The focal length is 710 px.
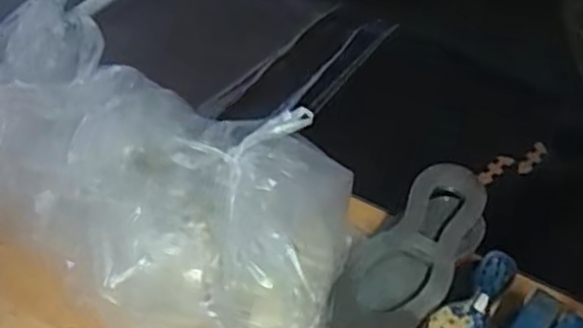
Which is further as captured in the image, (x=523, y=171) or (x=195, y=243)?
(x=523, y=171)

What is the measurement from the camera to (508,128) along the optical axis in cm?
184.4

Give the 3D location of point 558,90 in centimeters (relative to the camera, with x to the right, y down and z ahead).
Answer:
(66.4, -18.3, 175.4)

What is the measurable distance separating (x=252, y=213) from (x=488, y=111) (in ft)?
4.17

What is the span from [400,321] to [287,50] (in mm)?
1351

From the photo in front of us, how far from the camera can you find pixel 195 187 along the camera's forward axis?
2.662 ft

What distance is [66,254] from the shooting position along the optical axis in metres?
0.78

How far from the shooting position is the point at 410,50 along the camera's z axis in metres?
1.92

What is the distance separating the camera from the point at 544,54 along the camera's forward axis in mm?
1771

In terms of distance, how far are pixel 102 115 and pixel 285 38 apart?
125.6 cm

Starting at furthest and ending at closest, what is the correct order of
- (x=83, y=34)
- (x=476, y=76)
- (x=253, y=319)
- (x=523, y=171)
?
(x=476, y=76) → (x=523, y=171) → (x=83, y=34) → (x=253, y=319)

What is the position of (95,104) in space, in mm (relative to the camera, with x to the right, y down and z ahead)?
(-221, -68, 801)

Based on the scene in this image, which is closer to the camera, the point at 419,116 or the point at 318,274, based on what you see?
the point at 318,274

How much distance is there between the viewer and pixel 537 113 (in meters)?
1.82

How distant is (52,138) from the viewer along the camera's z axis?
78.4cm

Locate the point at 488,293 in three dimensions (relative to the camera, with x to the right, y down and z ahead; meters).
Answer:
(0.210, 0.139, 0.755)

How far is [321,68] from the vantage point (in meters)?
1.92

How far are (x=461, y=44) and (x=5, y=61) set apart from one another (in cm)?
128.0

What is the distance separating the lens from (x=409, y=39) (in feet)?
6.29

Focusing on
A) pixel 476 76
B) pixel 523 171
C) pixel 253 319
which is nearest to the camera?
pixel 253 319

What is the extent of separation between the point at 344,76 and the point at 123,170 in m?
1.24

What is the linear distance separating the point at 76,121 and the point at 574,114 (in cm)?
136.2
